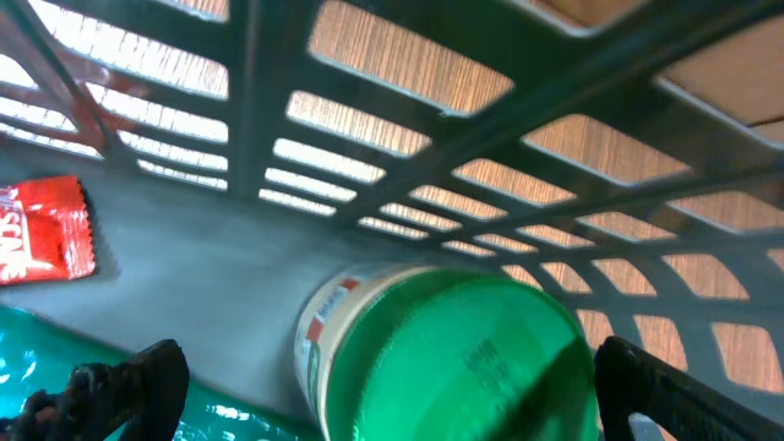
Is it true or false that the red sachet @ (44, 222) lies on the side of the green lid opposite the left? false
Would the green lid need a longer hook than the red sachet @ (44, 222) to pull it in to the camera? no
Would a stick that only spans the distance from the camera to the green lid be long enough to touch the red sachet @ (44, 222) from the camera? no
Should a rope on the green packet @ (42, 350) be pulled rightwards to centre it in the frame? yes
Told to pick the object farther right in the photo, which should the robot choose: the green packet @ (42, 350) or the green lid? the green lid
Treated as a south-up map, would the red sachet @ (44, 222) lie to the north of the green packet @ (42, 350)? no
